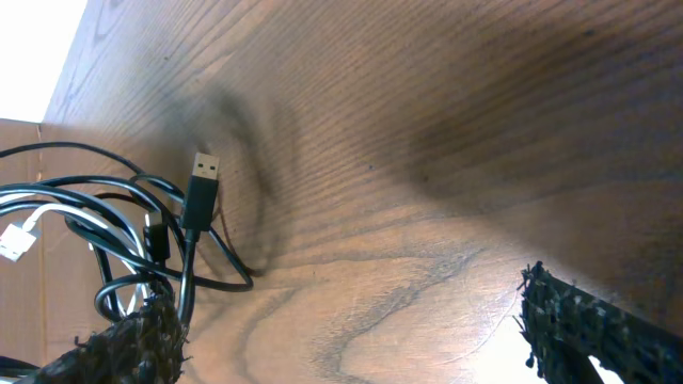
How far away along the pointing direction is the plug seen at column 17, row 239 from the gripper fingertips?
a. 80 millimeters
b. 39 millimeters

a

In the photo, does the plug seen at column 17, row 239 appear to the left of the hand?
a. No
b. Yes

b

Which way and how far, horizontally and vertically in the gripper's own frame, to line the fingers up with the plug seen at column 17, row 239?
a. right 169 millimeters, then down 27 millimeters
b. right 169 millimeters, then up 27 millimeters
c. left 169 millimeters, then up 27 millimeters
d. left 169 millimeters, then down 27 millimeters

d

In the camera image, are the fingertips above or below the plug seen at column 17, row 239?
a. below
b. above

a

